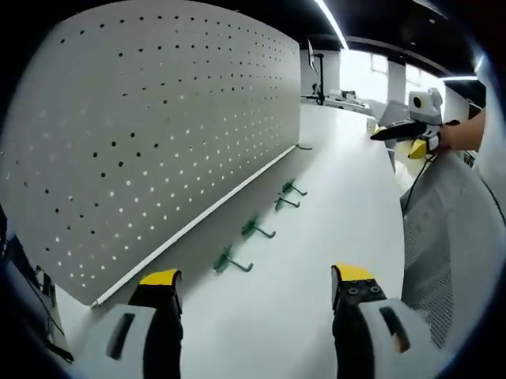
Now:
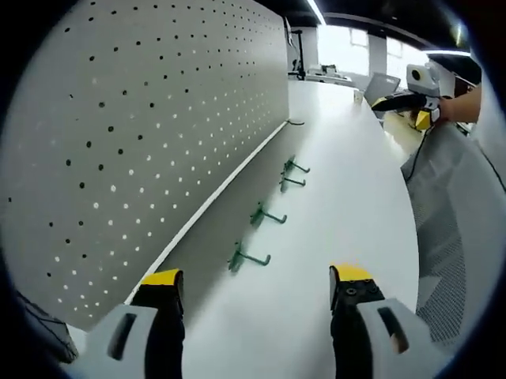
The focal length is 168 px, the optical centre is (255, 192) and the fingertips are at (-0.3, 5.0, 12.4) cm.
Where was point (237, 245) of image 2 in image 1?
[224, 250]
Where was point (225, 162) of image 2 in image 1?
[229, 177]
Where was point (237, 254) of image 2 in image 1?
[223, 258]
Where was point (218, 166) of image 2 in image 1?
[222, 181]
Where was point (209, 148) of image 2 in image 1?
[215, 163]
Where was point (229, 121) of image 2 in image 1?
[237, 140]
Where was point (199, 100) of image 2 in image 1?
[210, 119]
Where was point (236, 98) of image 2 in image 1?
[245, 120]
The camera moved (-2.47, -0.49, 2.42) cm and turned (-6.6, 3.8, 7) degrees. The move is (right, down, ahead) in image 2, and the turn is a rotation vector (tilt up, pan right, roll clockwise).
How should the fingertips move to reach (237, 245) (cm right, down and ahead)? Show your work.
Same point in image 1: (224, 250)
Lens distortion: too large to triangulate
Depth by eye ≈ 20.5 cm
Right of the camera ≈ -2.2 cm
Down from the camera ≈ 6.8 cm
Offset = (right, down, depth) − fingertips = (-2.2, 6.8, 20.5) − (-0.3, 5.0, 12.4) = (-1.9, 1.8, 8.1) cm
Between the fingers? no
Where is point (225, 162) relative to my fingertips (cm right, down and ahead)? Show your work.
Same point in image 1: (229, 177)
Lens distortion: small
Corrected for the turn = (229, 177) rotated by (6.6, -3.8, -7) degrees = (214, 161)
Disparity in x = 214 − 225 = -11 px
Pixels from centre = 214 − 255 = -41 px
Depth = (focal length × move right − pixels from centre × move ahead) / disparity = (168 × (-2.47) − (-41) × 2.42) / (-11) = (-414.96 − (-99.22)) / (-11) = -315.74 / (-11) = 28.7 cm
Right of the camera ≈ -5.1 cm
Down from the camera ≈ -5.4 cm
Offset = (right, down, depth) − fingertips = (-5.1, -5.4, 28.7) − (-0.3, 5.0, 12.4) = (-4.8, -10.4, 16.3) cm
Between the fingers? no
